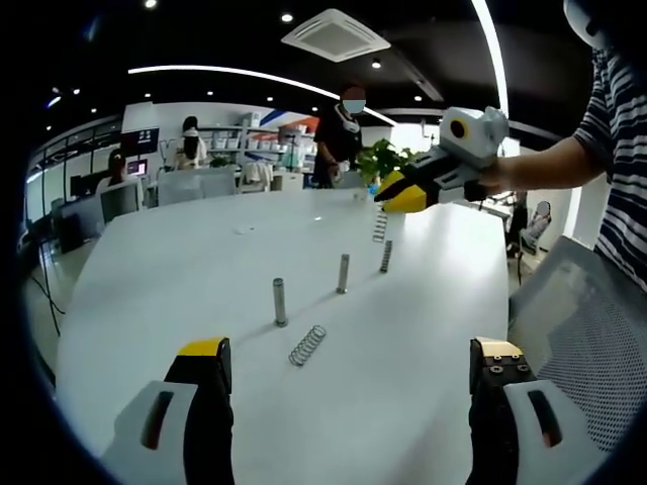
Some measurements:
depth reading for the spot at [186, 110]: 273 cm
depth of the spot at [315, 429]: 12 cm
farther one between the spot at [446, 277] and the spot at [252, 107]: the spot at [252, 107]
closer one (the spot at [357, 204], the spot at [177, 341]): the spot at [177, 341]
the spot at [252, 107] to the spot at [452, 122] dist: 474 cm
